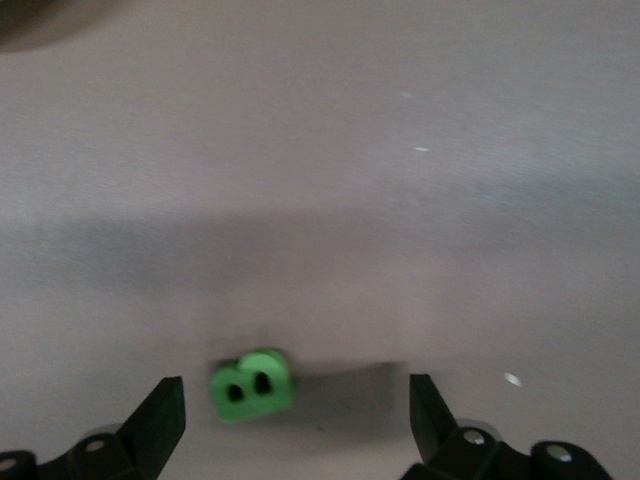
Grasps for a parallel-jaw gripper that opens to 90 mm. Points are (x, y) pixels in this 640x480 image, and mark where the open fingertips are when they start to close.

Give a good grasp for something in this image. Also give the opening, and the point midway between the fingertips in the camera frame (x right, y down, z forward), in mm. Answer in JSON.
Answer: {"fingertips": [[237, 325], [269, 431]], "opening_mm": 47, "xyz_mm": [-28, 57, 160]}

